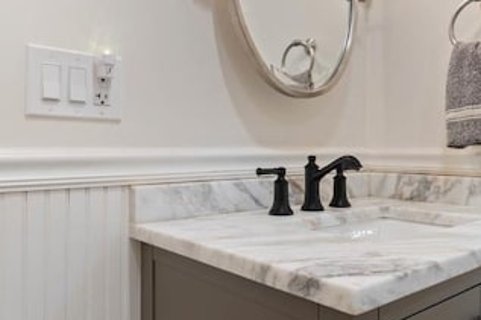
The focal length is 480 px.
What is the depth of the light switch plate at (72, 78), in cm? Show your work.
Endpoints: (25, 82), (119, 82)
True size: about 16.9 cm
Size in pixels = 119 - 25 = 94 px
Distance = focal length * true size / size in pixels = 480 * 16.9 / 94 = 86.3 cm
